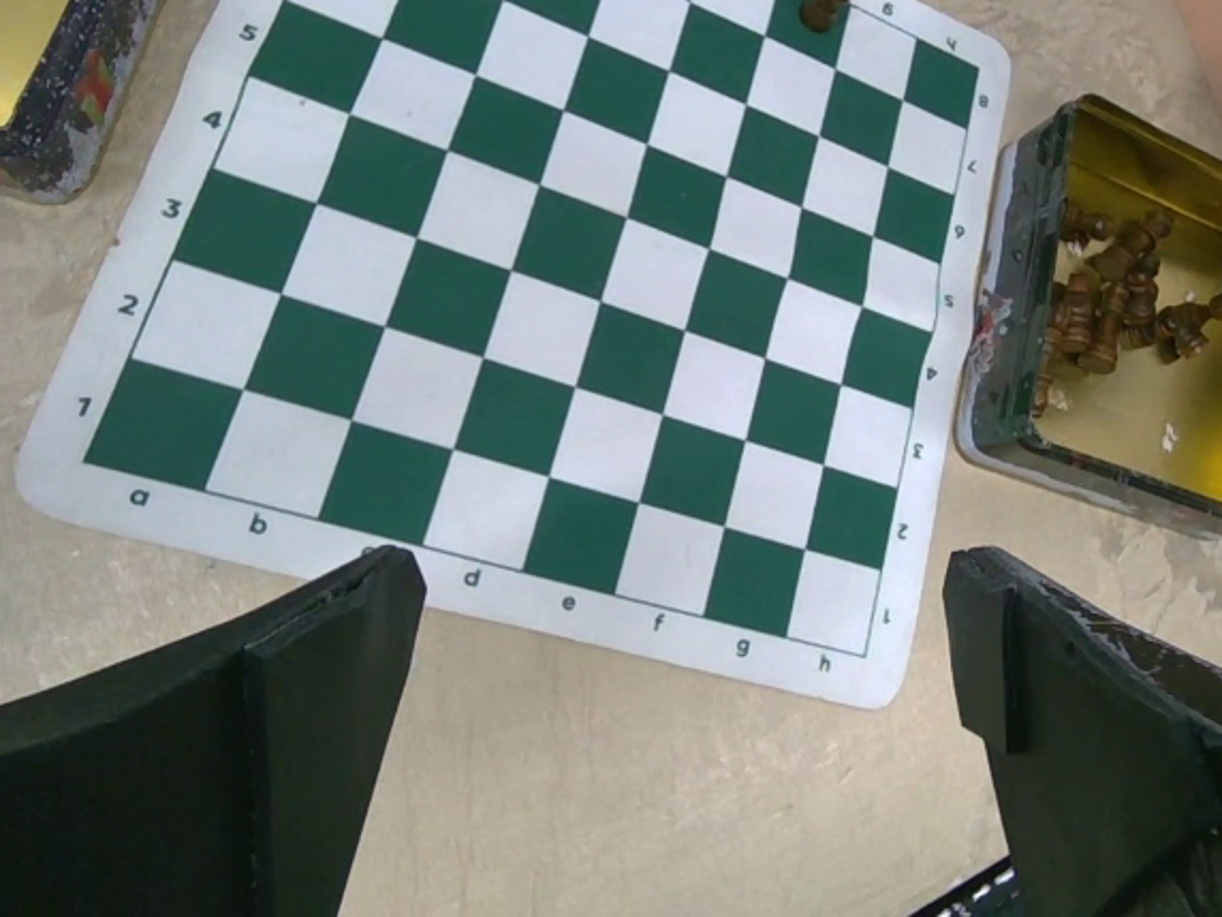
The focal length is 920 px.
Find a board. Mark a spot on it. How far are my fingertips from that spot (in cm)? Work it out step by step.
Where the fingertips would meet: at (694, 569), depth ~ 14.8 cm
Board: at (678, 191), depth ~ 39.1 cm
Forward = object depth - fingertip depth = 39.1 - 14.8 = 24.3 cm
Right of the fingertips ~ -2.0 cm
Down from the fingertips ~ -11.9 cm
Distance = sqrt(forward**2 + right**2 + down**2) = sqrt(24.3**2 + (-2.0)**2 + (-11.9)**2) = 27.1 cm
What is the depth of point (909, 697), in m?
0.395
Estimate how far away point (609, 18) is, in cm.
39.2
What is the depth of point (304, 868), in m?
0.107
